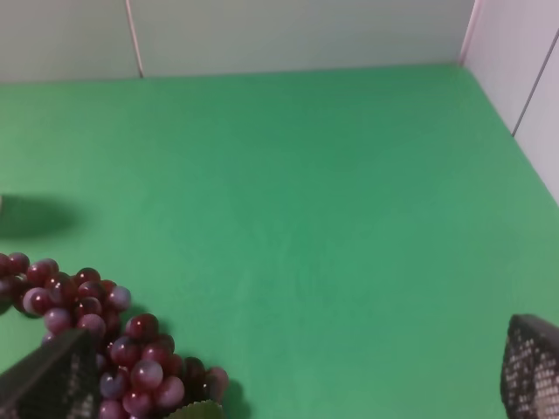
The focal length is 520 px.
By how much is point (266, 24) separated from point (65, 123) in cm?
26.2

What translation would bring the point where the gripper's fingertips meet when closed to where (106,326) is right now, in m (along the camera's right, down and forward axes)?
(-0.119, 0.045, 0.236)

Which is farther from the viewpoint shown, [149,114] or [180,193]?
[149,114]

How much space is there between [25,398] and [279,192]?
0.440 metres

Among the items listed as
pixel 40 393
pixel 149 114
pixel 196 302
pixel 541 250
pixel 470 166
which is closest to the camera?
pixel 40 393

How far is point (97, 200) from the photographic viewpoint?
50.7cm

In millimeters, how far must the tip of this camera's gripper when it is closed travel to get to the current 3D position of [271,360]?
285

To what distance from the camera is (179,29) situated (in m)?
0.629

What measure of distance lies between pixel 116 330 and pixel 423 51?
0.540m

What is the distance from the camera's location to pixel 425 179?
546 millimetres

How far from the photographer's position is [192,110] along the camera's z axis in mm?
619

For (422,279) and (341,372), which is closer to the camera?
(341,372)

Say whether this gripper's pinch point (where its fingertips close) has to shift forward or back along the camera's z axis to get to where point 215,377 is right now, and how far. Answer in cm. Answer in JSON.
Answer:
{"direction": "forward", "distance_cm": 23.5}

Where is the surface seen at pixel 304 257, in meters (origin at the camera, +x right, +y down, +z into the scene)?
(0.024, 0.039, 0.467)

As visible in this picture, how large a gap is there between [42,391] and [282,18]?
1.995ft

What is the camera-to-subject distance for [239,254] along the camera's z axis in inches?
18.34

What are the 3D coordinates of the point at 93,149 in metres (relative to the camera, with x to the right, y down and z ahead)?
(-0.194, -0.068, 0.560)

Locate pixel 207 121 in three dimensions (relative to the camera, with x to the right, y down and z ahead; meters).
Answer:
(-0.080, -0.106, 0.605)

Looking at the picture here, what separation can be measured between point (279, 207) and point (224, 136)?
4.97 inches

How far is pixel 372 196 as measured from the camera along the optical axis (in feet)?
1.722

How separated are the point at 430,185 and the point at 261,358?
0.856ft

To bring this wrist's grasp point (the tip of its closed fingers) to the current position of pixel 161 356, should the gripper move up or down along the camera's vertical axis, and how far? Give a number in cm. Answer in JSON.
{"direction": "down", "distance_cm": 5.7}

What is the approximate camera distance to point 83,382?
0.111 meters

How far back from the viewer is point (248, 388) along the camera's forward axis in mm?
378

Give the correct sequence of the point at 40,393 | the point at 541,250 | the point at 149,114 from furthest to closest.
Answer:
the point at 149,114
the point at 541,250
the point at 40,393

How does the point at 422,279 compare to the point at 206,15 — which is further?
the point at 206,15

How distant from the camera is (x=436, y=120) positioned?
0.621 m
